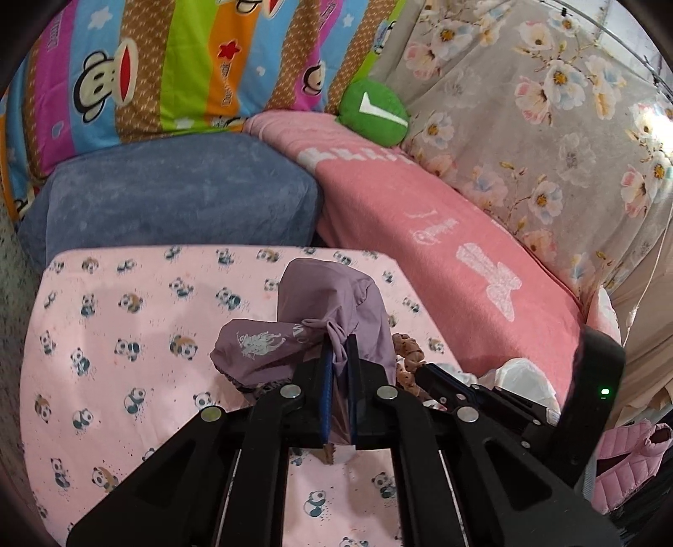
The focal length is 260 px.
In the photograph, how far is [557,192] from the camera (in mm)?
730

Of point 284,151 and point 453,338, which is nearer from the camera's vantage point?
point 453,338

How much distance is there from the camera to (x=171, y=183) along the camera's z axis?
442 millimetres

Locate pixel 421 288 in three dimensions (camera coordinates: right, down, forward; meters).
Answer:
(0.178, 0.028, 0.568)

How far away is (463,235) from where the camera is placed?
2.286ft

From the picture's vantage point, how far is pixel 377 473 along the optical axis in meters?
0.23

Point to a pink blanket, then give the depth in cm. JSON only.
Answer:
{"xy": [442, 236], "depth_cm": 62.2}

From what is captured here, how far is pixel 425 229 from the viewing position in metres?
0.60

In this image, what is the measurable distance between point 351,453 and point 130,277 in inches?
14.32

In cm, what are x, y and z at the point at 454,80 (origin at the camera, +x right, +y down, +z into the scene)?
(48.4, -84.3, 80.4)

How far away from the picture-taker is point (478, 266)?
592 millimetres

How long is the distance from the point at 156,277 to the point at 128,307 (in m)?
0.06

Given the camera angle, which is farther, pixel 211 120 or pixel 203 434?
pixel 211 120

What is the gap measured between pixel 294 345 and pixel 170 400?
0.654 feet

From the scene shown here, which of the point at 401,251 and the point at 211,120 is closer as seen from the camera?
the point at 401,251

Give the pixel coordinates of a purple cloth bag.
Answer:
(320,320)

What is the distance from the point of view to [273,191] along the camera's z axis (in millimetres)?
592

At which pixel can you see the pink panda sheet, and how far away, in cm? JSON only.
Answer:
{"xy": [126, 302], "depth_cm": 24.7}

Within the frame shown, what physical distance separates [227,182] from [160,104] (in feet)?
1.14

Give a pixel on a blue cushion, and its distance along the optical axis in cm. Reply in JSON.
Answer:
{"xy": [168, 198], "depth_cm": 40.4}

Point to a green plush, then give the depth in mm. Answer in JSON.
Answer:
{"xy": [374, 111], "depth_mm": 983}

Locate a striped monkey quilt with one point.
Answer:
[168, 62]

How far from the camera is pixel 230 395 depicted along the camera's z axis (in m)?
0.24
